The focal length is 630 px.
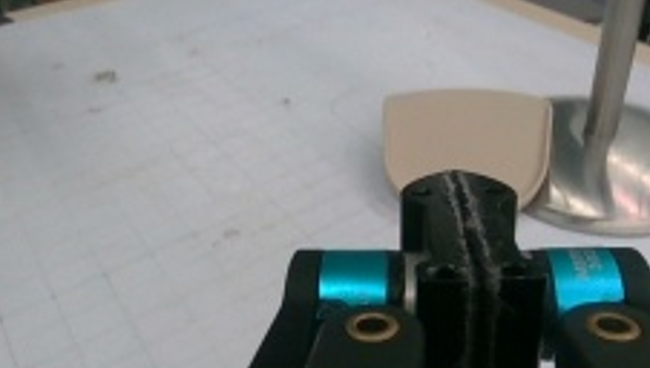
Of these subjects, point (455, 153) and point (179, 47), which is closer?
point (455, 153)

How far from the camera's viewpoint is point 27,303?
309 mm

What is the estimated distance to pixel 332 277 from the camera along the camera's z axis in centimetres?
7.9

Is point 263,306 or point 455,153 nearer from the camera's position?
point 263,306

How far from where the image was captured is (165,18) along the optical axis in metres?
0.607

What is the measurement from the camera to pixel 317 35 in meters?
0.549

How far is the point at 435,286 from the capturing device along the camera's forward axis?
7.2cm

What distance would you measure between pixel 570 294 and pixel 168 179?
0.335m

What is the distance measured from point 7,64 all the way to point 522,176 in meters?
0.434

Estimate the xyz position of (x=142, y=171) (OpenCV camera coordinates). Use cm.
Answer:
(-11.0, -0.7, 39.4)

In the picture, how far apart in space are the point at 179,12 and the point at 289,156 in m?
0.291

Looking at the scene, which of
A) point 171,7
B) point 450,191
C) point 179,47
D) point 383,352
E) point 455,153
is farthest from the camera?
point 171,7

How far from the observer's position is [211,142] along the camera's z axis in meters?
0.415

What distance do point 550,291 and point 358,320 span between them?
24 mm

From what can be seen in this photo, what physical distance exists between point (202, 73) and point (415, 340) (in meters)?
0.464

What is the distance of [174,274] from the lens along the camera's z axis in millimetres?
315

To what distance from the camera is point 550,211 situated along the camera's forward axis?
12.75 inches

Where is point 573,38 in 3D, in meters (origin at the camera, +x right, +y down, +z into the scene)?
(0.208, -0.122, 0.508)

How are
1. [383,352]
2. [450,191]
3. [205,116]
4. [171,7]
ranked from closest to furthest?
[383,352] < [450,191] < [205,116] < [171,7]

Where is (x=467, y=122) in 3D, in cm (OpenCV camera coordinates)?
(8.2, -3.5, 35.3)

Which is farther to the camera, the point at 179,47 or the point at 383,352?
the point at 179,47

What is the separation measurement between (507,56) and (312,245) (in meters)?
0.264

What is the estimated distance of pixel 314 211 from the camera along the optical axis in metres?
0.347
